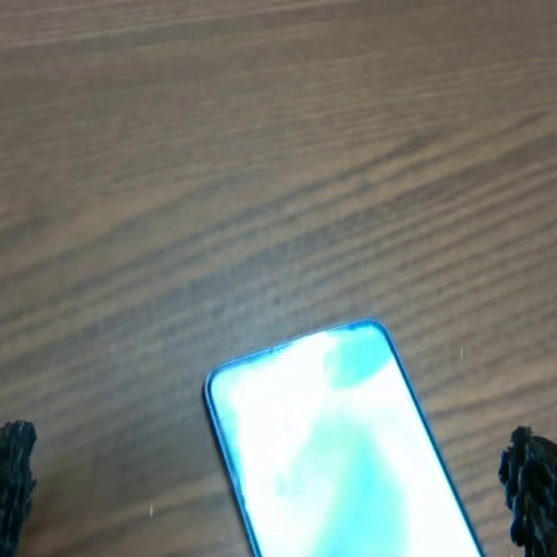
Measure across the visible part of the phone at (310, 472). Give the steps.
Real span ≈ 7.4 cm
Opposite edges: (237, 497), (429, 433)
Span in pixels = √((429 − 237)² + (497 − 433)²) = 202 px
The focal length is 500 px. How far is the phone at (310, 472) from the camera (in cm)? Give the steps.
Distance from the camera = focal length × real span ÷ span in pixels = 500 × 7.4 ÷ 202 = 18.3 cm
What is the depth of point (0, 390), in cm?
18.0
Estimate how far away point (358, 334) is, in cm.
19.8
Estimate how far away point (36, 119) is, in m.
0.22
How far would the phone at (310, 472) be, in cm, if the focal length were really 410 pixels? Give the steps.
Distance from the camera = focal length × real span ÷ span in pixels = 410 × 7.4 ÷ 202 = 15.0 cm
